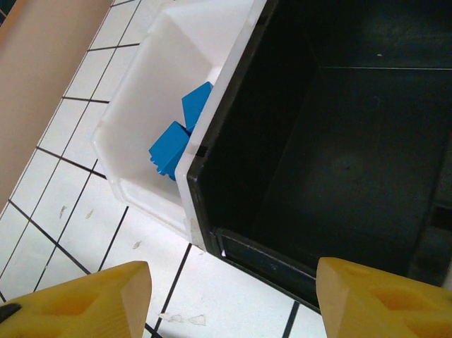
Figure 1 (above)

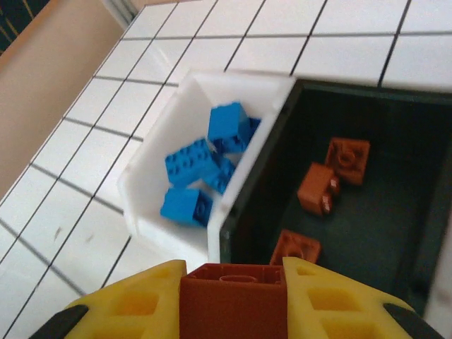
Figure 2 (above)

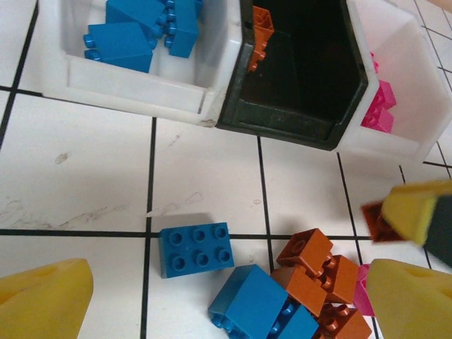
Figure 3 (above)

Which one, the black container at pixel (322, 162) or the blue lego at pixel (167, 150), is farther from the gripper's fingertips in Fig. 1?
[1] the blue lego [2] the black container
1
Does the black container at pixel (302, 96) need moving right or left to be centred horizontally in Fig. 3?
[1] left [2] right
1
